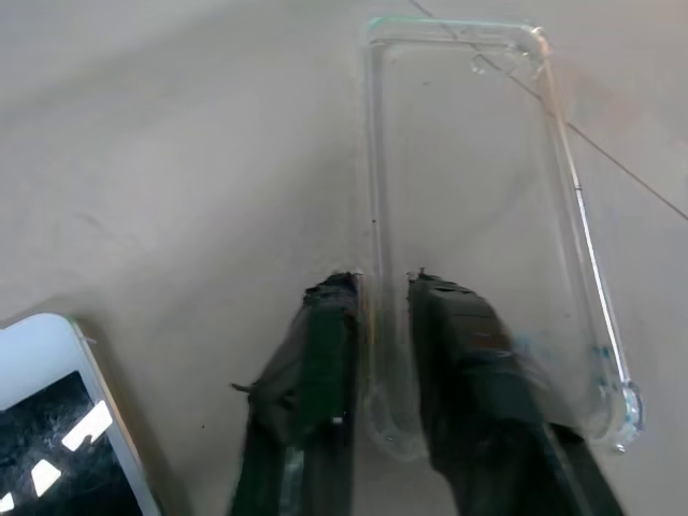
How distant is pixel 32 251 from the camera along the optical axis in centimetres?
10.6

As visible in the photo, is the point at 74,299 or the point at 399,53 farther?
the point at 399,53

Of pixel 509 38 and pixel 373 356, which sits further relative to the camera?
pixel 509 38

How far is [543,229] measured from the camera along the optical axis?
0.123m

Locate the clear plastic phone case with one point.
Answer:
(472,160)

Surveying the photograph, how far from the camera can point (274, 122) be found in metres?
0.127

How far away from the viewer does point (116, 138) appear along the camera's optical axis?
0.122 meters

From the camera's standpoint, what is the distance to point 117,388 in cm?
9.3

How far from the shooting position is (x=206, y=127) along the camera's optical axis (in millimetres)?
125

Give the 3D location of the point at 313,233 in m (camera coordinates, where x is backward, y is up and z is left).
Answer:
(-0.114, 0.006, 0.007)

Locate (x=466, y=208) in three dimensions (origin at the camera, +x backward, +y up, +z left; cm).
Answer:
(-12.2, 1.4, -3.7)

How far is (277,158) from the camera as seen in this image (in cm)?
12.2

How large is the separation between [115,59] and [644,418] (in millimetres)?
179

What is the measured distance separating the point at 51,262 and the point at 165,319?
3.3 cm

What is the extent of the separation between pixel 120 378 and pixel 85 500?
0.94 inches

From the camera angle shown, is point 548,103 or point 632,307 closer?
point 632,307

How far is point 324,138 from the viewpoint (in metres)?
0.125
